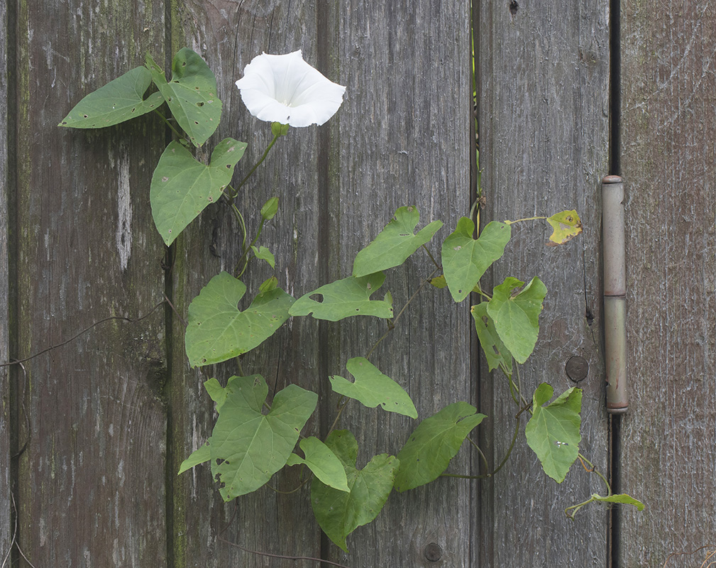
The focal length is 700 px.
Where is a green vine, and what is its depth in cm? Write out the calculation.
Location: (240, 332)
Opposite edges: (116, 79), (571, 517)
Size in pixels = √((571 − 116)² + (517 − 79)²) = 632 px
Actual size ≈ 35.8 cm
Depth = focal length × actual size ÷ size in pixels = 700 × 35.8 ÷ 632 = 39.7 cm
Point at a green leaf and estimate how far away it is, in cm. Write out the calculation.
Location: (255, 433)
Opposite edges: (221, 495), (290, 385)
Size in pixels = √((290 − 221)² + (495 − 385)²) = 130 px
Actual size ≈ 6.9 cm
Depth = focal length × actual size ÷ size in pixels = 700 × 6.9 ÷ 130 = 37.2 cm
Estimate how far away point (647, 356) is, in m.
0.43
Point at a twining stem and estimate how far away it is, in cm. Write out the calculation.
Location: (401, 313)
Opposite edges: (366, 358), (436, 268)
Size in pixels = √((436 − 366)² + (358 − 268)²) = 114 px
Actual size ≈ 7.0 cm
Depth = focal length × actual size ÷ size in pixels = 700 × 7.0 ÷ 114 = 43.0 cm
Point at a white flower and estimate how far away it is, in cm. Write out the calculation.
Location: (288, 91)
Opposite edges: (240, 78), (339, 105)
Size in pixels = √((339 − 240)² + (105 − 78)²) = 103 px
Actual size ≈ 5.7 cm
Depth = focal length × actual size ÷ size in pixels = 700 × 5.7 ÷ 103 = 38.7 cm
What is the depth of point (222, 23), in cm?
43.3
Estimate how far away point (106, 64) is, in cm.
42.7
